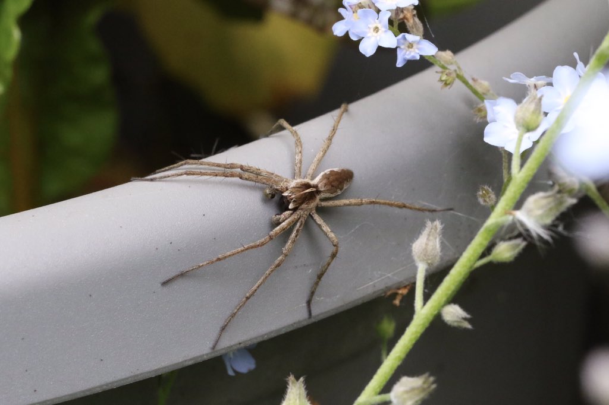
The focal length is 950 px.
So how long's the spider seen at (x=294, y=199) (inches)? About 1.7 inches.
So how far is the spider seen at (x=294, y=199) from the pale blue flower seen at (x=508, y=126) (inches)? Estimated: 1.3 inches.
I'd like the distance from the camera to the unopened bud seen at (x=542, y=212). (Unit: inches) 4.9 inches.
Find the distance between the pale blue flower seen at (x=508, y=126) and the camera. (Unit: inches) The camera is 5.5 inches from the pale blue flower seen at (x=508, y=126).
